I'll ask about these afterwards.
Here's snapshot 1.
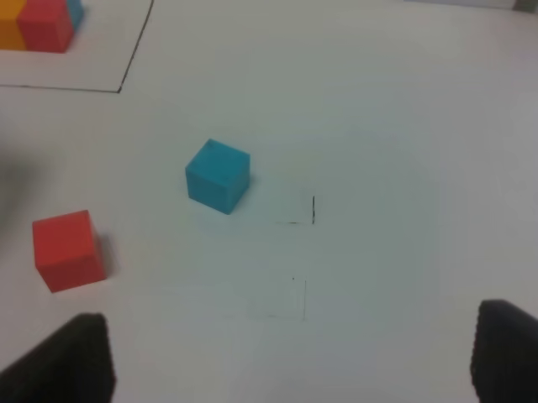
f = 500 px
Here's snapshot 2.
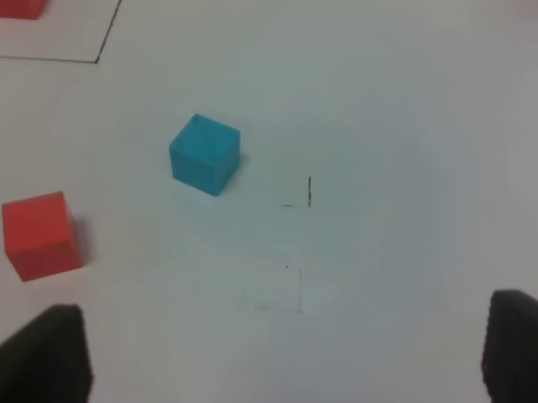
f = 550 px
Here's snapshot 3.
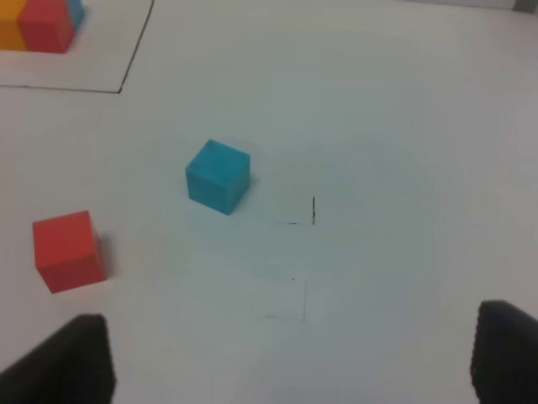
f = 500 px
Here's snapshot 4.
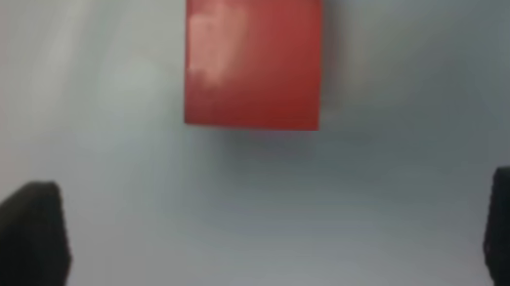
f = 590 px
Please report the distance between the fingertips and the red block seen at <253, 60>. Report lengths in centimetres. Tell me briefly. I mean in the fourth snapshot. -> It's 6.0 centimeters.
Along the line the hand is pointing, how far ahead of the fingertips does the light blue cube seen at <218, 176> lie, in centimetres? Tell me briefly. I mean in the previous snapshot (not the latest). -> 29.5 centimeters more.
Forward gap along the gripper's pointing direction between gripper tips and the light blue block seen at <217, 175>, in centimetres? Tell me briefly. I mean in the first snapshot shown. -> The light blue block seen at <217, 175> is 29.5 centimeters ahead.
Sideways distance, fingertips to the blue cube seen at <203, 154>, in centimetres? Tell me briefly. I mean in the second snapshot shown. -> Best guess: 4.5 centimeters to the left.
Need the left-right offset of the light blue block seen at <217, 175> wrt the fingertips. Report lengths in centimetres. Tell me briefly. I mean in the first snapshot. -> That's 4.5 centimeters to the left.
